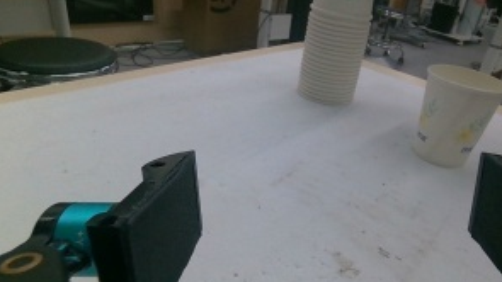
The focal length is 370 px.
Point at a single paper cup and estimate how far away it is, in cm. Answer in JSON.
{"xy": [458, 112], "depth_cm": 32.1}
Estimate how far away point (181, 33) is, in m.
2.737
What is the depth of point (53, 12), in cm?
161.0
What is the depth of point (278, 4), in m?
2.349
